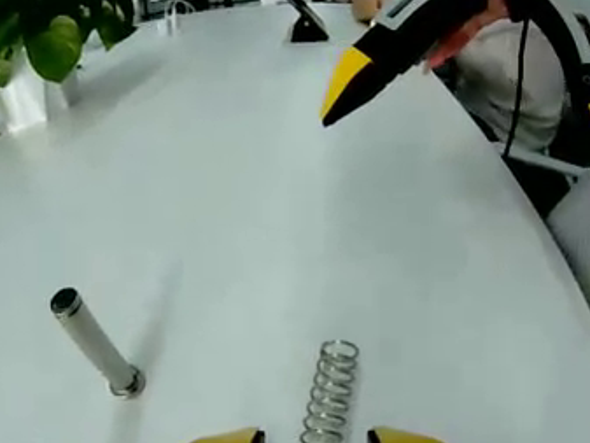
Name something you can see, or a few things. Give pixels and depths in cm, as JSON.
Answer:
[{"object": "spring", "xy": [330, 405], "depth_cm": 12.4}, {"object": "bare pin", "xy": [95, 342], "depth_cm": 11.5}]

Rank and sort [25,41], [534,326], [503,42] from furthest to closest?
[503,42], [25,41], [534,326]

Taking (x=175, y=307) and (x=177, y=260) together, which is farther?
(x=177, y=260)

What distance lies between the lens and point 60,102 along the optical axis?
45.6 centimetres

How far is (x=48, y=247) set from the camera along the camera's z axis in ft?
0.716

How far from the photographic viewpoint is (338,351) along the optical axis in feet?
0.471

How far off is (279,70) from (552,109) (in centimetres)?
64.7

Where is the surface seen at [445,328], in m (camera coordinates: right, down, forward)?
(0.070, 0.048, 0.156)

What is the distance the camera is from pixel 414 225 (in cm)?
21.5

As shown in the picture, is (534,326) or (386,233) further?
(386,233)

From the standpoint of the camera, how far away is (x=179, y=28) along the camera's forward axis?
1.010 m

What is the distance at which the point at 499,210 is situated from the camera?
0.734 ft

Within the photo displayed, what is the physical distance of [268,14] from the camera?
107.1 centimetres

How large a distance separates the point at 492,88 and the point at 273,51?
50.4cm

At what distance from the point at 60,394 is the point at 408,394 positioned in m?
0.157

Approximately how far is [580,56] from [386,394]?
0.587ft

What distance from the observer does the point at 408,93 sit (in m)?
0.403

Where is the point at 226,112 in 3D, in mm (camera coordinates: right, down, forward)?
(-70, -114, 369)
